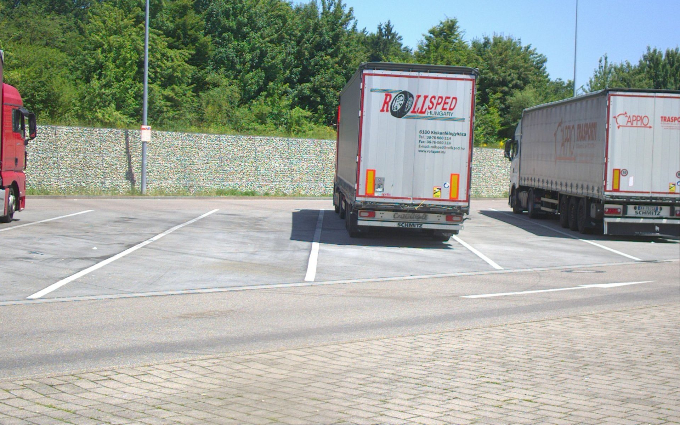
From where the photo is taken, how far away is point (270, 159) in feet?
175

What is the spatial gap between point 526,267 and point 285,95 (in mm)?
35254

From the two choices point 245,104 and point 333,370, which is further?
point 245,104

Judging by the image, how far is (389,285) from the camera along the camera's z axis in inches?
730

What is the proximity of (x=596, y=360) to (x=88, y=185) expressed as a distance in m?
38.5

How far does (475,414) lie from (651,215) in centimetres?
2569

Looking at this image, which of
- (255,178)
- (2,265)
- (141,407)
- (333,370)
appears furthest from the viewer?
(255,178)

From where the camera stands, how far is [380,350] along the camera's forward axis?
999cm

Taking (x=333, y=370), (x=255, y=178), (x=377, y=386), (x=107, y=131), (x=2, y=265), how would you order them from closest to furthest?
(x=377, y=386), (x=333, y=370), (x=2, y=265), (x=107, y=131), (x=255, y=178)

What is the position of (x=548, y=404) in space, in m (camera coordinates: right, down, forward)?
(1.39, 1.28, 7.99)

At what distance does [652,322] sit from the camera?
41.4 feet

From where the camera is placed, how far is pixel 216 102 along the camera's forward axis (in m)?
54.3

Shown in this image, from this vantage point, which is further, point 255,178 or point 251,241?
point 255,178

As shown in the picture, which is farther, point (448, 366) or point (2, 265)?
point (2, 265)

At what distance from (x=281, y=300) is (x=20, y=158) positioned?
15.4m

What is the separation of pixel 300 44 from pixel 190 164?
11501mm

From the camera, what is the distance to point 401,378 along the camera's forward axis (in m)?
8.69

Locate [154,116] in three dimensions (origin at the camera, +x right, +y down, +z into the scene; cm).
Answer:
(-785, -390, 5205)

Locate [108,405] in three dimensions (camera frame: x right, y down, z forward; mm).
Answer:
(-1411, 1204, 7461)

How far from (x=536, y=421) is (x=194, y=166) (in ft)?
143

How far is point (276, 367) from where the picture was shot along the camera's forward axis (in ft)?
29.5

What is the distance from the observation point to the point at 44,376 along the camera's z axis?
30.0 ft

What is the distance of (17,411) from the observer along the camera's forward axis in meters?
7.27
